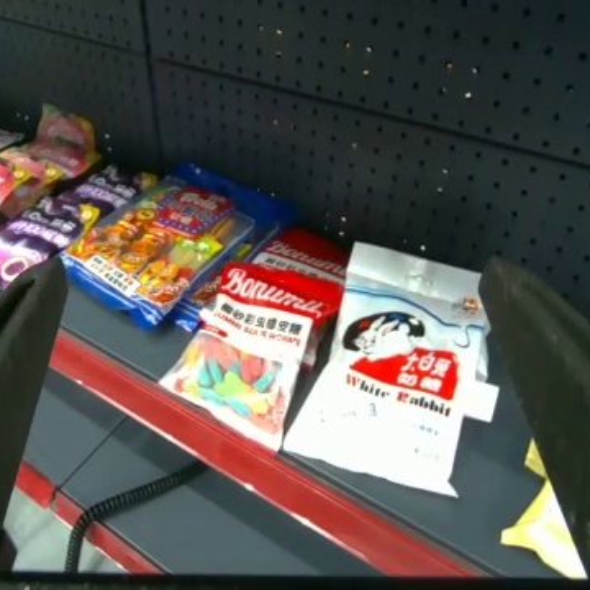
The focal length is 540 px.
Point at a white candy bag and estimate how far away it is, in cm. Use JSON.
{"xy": [385, 407], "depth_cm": 44.9}
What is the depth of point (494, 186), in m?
0.52
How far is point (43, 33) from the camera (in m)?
0.73
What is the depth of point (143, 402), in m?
0.52
